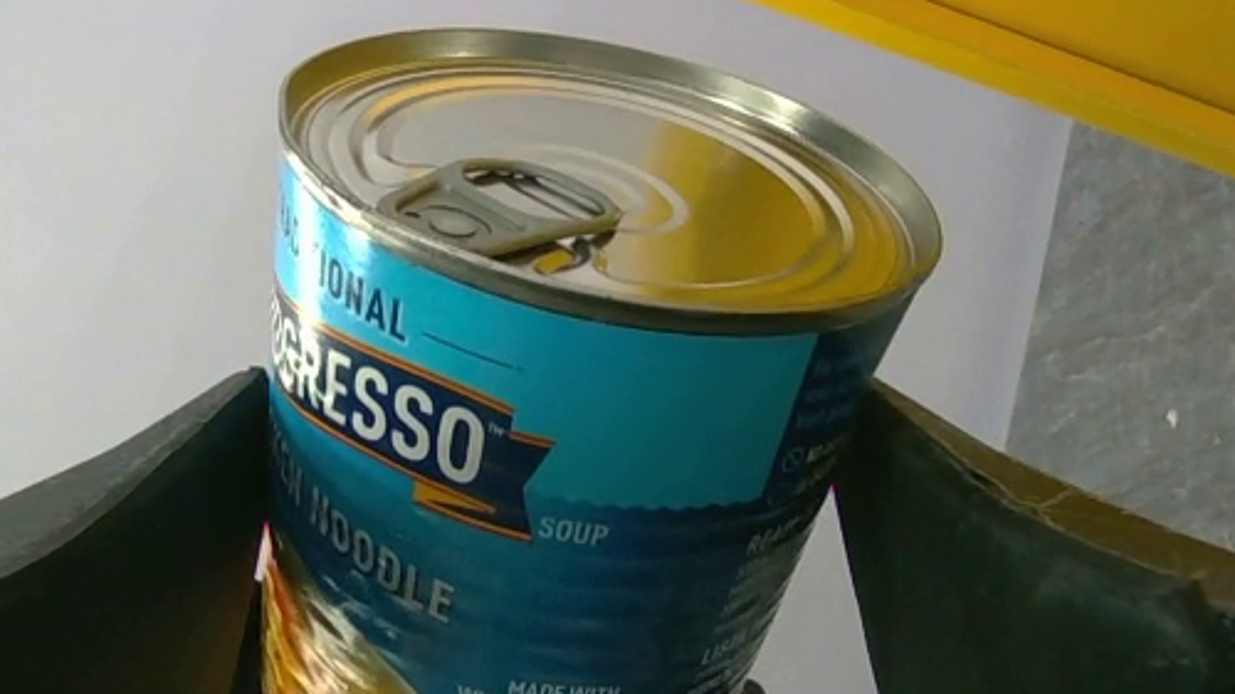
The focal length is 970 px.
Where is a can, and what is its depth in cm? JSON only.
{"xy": [596, 282], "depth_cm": 9.2}
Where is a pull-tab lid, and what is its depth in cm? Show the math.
Location: (579, 176)
Edges: (282, 117), (936, 248)
Span in pixels = sqrt((936 - 282)**2 + (248 - 117)**2) = 667 px
Actual span ~ 7.7 cm
Depth = focal length * actual span / span in pixels = 970 * 7.7 / 667 = 11.2 cm
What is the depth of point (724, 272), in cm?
10.0
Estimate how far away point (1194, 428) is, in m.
0.49
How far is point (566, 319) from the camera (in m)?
0.09
